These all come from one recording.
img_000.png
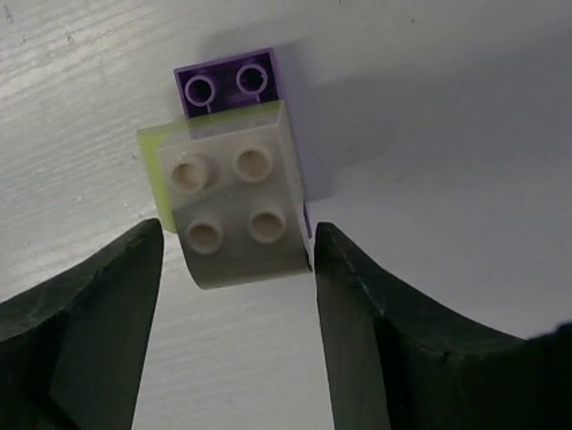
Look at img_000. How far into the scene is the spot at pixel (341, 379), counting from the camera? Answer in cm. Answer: around 10.6 cm
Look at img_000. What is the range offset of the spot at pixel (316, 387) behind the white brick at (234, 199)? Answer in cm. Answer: around 8.2 cm
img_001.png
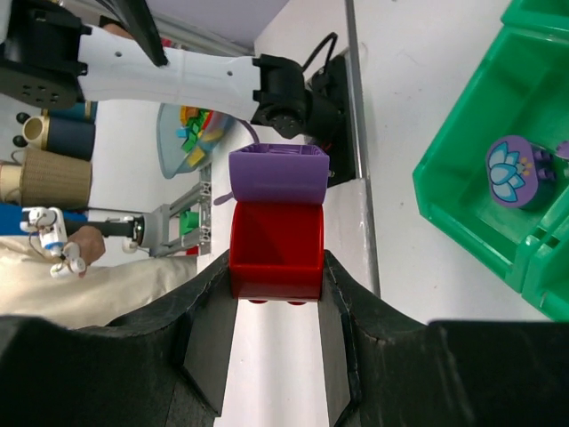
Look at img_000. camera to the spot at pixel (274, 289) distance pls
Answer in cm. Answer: around 20.5 cm
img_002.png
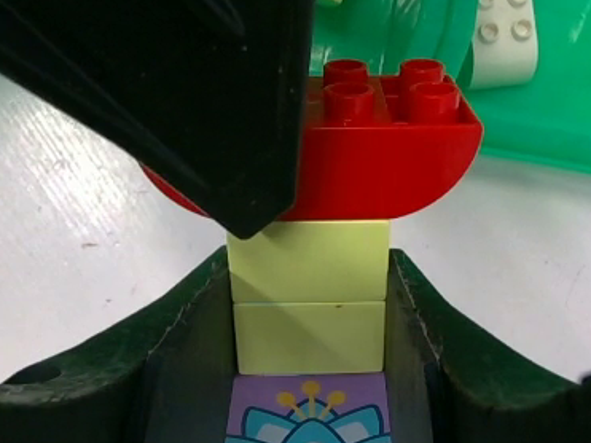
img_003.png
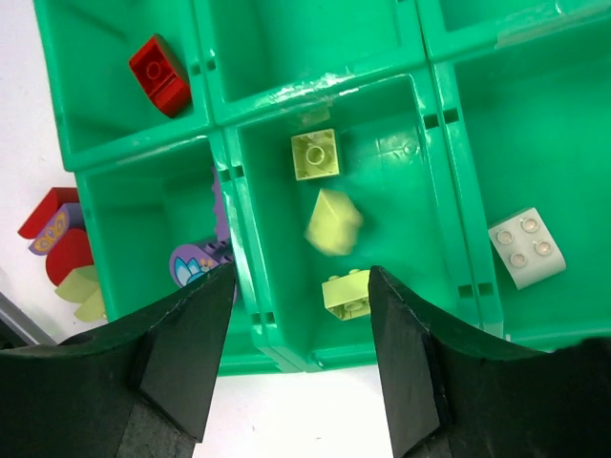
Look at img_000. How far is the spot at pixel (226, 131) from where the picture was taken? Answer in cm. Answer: around 13.8 cm
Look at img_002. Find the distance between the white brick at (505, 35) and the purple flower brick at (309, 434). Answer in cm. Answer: around 21.0 cm
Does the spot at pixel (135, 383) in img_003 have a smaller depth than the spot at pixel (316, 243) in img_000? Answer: yep
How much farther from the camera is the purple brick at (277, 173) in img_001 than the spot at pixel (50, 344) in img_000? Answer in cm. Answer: 3.9 cm
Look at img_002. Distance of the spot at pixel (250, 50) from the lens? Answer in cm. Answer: around 8.8 cm
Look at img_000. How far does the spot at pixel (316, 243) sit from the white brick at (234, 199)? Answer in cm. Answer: around 2.6 cm
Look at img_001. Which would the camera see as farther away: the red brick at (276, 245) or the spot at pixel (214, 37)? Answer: the spot at pixel (214, 37)
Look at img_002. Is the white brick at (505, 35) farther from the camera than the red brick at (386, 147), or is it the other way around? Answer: the white brick
